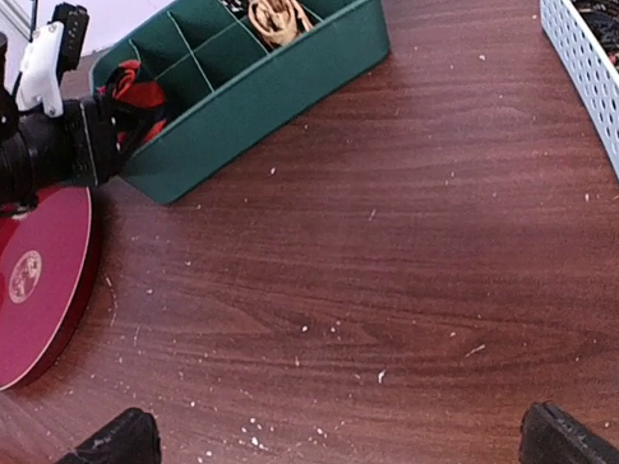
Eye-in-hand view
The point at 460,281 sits 0.284 meters from the camera.
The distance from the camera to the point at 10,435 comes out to 0.366 meters.
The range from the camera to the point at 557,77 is 0.324 meters.
